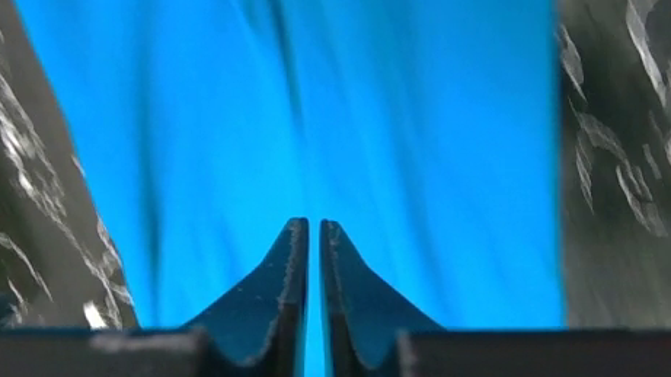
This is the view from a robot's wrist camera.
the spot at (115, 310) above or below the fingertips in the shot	Below.
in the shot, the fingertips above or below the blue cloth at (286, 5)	Below.
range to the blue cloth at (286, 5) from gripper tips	3 inches.
